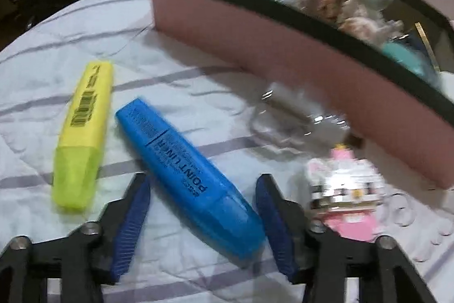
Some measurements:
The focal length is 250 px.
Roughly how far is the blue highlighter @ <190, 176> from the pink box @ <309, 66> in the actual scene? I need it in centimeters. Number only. 9.4
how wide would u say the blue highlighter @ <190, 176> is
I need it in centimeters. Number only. 2.5
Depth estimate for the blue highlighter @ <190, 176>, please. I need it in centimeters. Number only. 11.1
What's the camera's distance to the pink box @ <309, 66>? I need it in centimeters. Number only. 14.0
